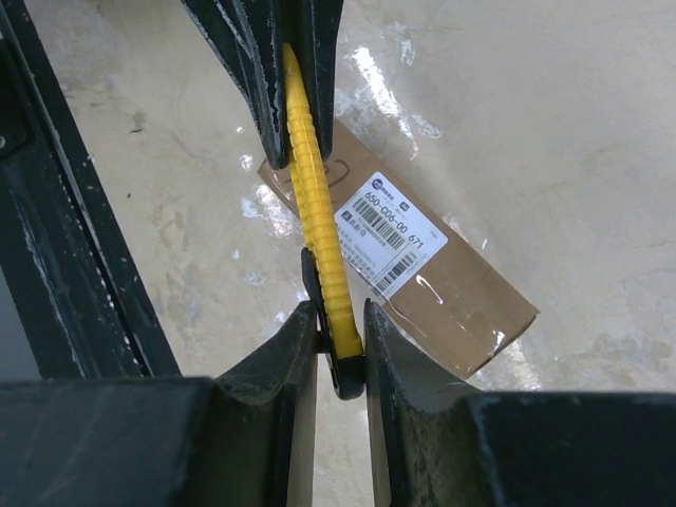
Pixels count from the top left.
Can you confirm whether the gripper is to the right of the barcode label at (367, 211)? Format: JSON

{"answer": false}

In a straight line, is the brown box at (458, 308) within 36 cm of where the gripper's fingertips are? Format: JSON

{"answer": true}

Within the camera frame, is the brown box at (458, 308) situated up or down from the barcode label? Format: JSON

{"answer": "down"}

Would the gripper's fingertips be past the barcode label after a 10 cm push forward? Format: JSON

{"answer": false}

